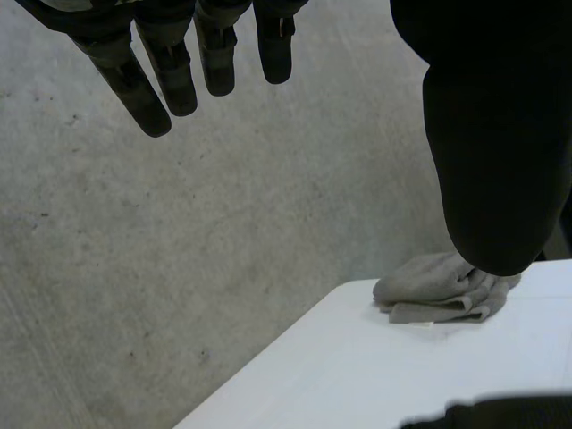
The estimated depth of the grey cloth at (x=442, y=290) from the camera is 58.5 centimetres.
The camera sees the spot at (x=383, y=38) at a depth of 145.0 centimetres.
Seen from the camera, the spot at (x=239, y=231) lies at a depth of 80.4 centimetres.
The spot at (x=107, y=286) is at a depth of 60.5 centimetres.
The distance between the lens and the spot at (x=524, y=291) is 58.6 centimetres.
